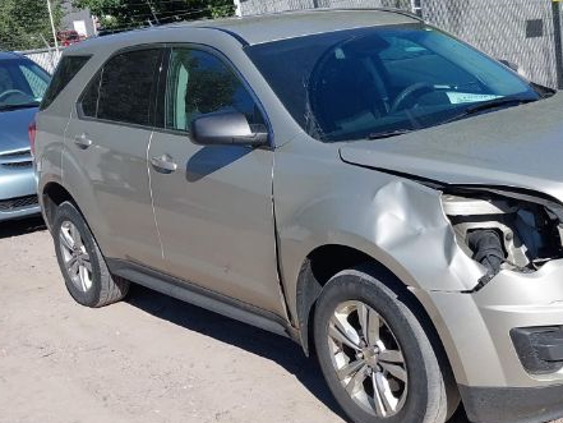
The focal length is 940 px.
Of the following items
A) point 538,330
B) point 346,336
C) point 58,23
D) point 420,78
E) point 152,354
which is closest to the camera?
point 538,330

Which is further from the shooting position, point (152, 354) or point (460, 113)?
point (152, 354)

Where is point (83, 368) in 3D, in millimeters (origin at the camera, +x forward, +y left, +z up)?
(5632, 1144, -916)

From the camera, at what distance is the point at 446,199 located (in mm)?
3610

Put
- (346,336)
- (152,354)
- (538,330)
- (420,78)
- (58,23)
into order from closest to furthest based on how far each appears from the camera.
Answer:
(538,330) → (346,336) → (420,78) → (152,354) → (58,23)

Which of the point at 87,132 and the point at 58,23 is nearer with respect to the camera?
the point at 87,132

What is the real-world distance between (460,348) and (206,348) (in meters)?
2.42

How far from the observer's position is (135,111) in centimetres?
561

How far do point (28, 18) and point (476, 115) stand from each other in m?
40.5

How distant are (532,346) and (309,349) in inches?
51.4

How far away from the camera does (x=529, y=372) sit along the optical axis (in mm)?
3436

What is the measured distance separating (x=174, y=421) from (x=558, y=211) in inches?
89.2

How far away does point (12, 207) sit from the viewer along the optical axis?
361 inches

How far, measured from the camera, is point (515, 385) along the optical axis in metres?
3.48

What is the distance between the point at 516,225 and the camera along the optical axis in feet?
11.7

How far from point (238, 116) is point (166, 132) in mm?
923

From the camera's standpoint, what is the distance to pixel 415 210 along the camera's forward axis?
12.0 feet

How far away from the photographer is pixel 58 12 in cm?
4409

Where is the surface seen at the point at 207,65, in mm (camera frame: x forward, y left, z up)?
(5065, 385, 767)

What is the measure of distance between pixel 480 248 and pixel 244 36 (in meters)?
2.04

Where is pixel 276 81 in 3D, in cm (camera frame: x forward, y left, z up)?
(463, 2, 63)

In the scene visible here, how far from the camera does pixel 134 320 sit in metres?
6.39

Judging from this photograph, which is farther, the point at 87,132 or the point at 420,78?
the point at 87,132
